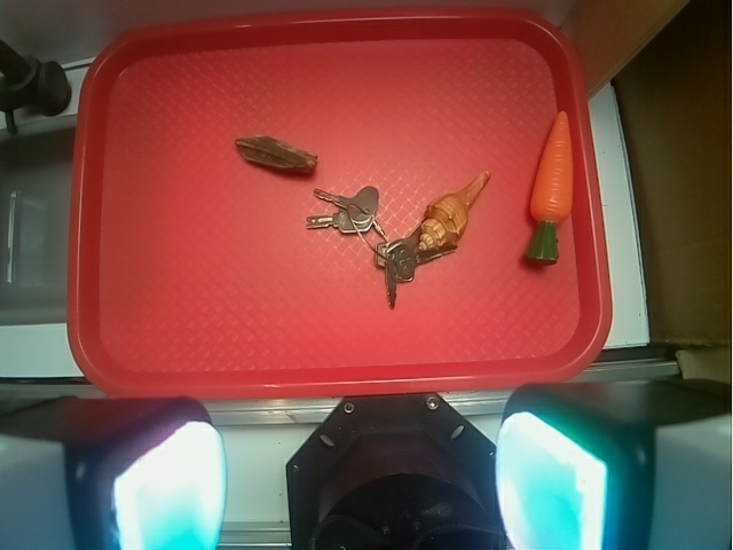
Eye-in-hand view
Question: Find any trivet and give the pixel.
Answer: No trivet in this image.

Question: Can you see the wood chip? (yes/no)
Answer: Yes.

